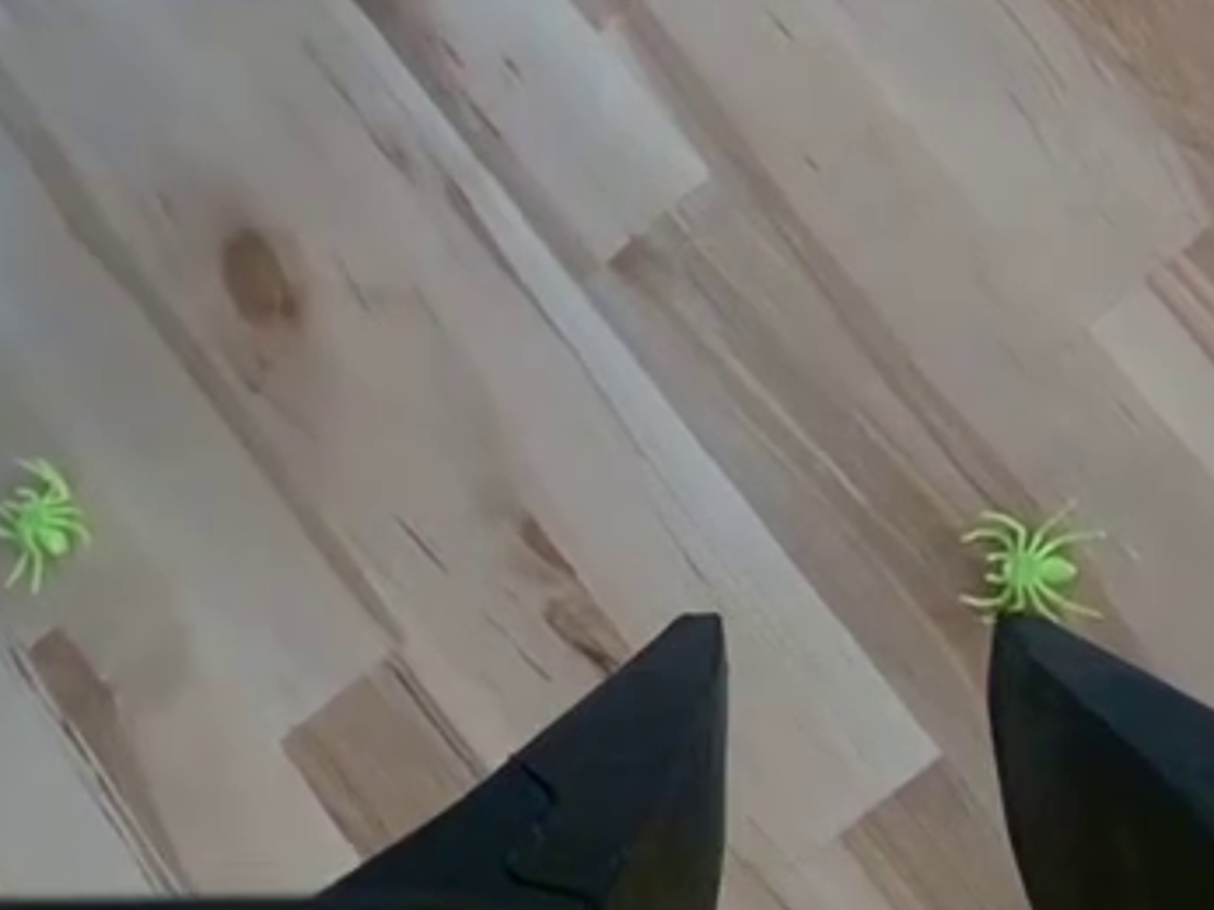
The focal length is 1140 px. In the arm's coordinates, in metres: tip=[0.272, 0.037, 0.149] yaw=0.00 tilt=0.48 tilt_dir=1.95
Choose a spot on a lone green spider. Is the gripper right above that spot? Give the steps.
Lone green spider: at (1030, 565)
Going straight down, the gripper lands at: (940, 601)
Gap right in the image ~ 0.021 m
Gap up in the image ~ 0.008 m
Image right, in the arm's axes = (cos(yaw), sin(yaw)) = (cos(0.00), sin(0.00)) = (1.000, 0.000)
Image up, in the arm's axes = (-sin(yaw), cos(yaw)) = (0.000, 1.000)
Move = gap right * image right + gap up * image up = 0.021 * (1.000, 0.000) + 0.008 * (0.000, 1.000) = (0.021, 0.008) m
Target = tip + move = (0.272, 0.037) + (0.021, 0.008) = (0.293, 0.045) m
Length of the move = sqrt(0.021**2 + 0.008**2) = 0.022 m
Lined up (within 0.02 m)? 0.022 >= 0.02, so no
